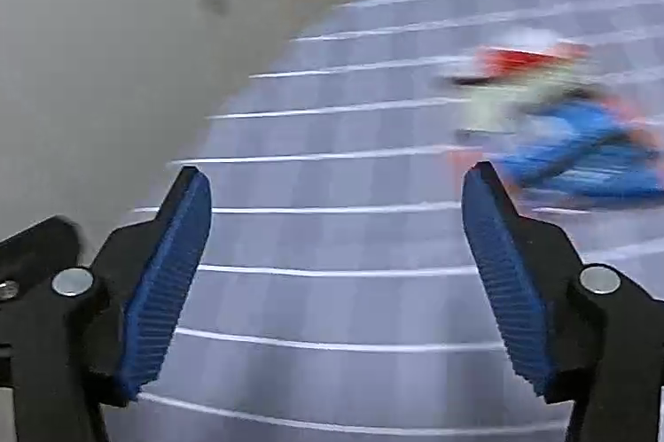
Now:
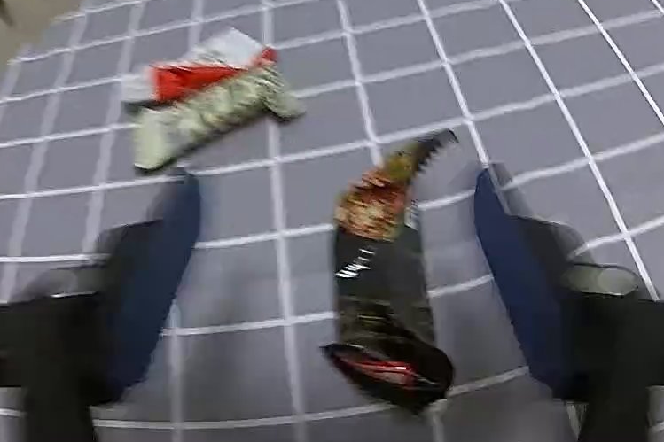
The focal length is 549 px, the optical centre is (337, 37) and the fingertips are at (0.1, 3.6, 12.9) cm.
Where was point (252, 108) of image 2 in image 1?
[566, 91]
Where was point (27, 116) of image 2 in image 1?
[327, 89]
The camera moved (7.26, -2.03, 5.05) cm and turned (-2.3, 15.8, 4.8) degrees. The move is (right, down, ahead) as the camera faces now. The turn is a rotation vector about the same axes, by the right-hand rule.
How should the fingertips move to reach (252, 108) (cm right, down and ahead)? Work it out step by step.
Match in image 1: (566, 91)
Lens distortion: too large to triangulate
Depth by eye ≈ 22.0 cm
Right of the camera = (x − centre x) × depth ÷ focal length = (252 − 337) × 22.0 ÷ 549 = -3.4 cm
Down from the camera = (y − centre y) × depth ÷ focal length = (108 − 37) × 22.0 ÷ 549 = 2.8 cm
From the fingertips = (right, down, depth) − fingertips = (-3.4, 2.8, 22.0) − (0.1, 3.6, 12.9) = (-3.5, -0.8, 9.1) cm
If I closed now, would that point be between the fingertips? no
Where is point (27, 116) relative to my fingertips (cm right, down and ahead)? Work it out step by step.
Match in image 1: (327, 89)
Lens distortion: too large to triangulate
Depth by eye ≈ 24.9 cm
Right of the camera ≈ -16.0 cm
Down from the camera ≈ 4.1 cm
From the fingertips = (right, down, depth) − fingertips = (-16.0, 4.1, 24.9) − (0.1, 3.6, 12.9) = (-16.1, 0.5, 12.0) cm
If I closed now, would that point be between the fingertips? no
